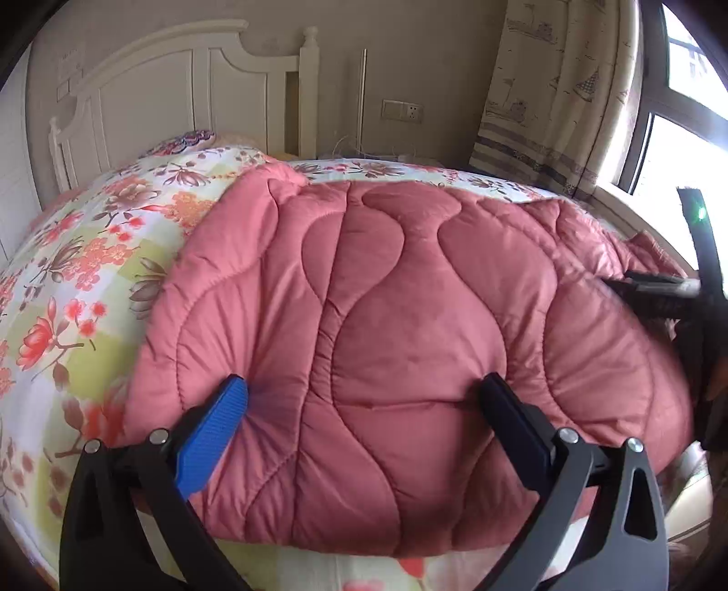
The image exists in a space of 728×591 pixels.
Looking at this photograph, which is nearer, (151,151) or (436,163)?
(151,151)

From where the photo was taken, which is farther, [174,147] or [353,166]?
[174,147]

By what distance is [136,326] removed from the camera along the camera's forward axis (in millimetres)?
170

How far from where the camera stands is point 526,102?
69.1 centimetres

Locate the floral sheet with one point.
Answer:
[82, 282]

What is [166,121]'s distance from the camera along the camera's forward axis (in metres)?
0.830

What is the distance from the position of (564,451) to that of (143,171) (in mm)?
529

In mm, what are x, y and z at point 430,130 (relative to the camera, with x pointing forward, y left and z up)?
(1083, -311, 773)

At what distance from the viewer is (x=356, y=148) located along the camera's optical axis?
109.6cm

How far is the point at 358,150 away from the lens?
3.589 ft

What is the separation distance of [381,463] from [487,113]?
1172mm

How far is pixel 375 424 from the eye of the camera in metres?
0.096

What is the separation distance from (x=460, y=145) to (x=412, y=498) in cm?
140.1

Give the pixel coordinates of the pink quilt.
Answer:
[386, 318]

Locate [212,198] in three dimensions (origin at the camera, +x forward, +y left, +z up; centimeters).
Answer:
(32.6, 20.4, 13.8)

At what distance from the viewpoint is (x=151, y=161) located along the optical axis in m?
0.338

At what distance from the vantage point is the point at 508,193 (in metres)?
0.455

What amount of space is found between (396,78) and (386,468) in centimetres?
129.8

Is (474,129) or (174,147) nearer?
(174,147)
